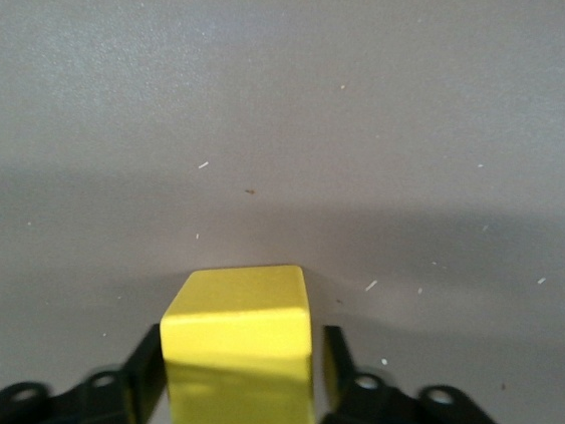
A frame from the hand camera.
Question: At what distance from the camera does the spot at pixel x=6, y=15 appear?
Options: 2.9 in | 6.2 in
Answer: 6.2 in

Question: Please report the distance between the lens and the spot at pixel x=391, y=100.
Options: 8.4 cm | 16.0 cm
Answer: 16.0 cm

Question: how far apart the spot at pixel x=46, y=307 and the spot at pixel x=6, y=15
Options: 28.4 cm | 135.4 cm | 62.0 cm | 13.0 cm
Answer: 13.0 cm

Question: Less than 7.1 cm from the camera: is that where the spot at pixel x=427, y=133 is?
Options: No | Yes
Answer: No

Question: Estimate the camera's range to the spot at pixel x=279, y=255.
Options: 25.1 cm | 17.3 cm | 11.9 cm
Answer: 17.3 cm

